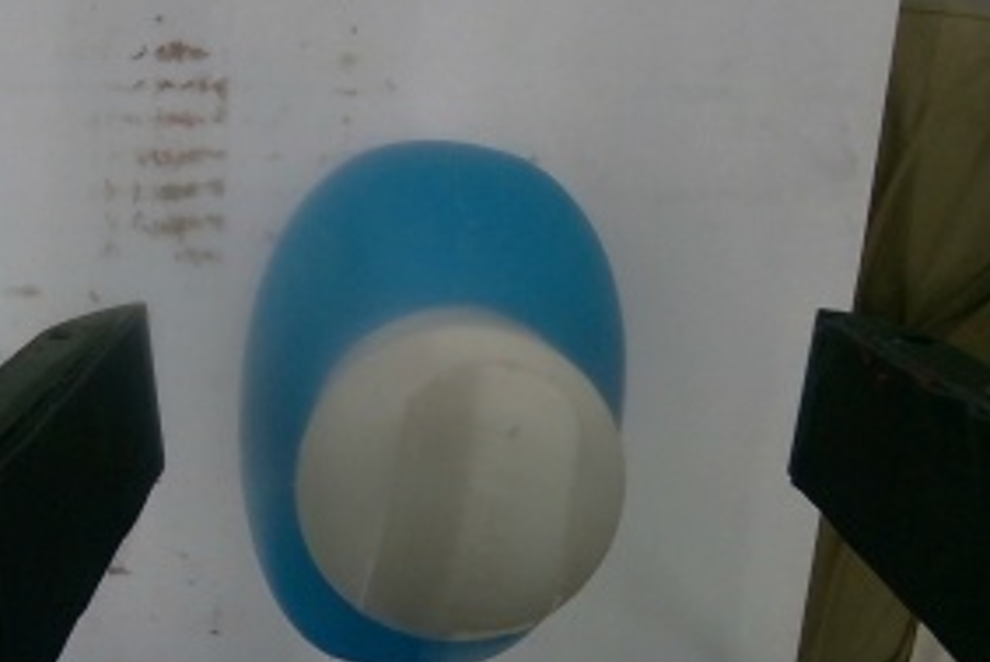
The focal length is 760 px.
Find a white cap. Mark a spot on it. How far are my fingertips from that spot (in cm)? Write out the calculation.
Where the fingertips would meet: at (468, 336), depth: about 11.2 cm
White cap: at (463, 464), depth: about 7.0 cm
Forward = object depth - fingertip depth = 7.0 - 11.2 = -4.2 cm
Right of the fingertips: about -0.4 cm
Down from the fingertips: about 0.9 cm
Distance = sqrt(forward^2 + right^2 + down^2) = sqrt((-4.2)^2 + (-0.4)^2 + 0.9^2) = 4.3 cm
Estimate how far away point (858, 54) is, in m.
0.266
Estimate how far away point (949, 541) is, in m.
0.074
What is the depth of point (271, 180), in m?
0.259
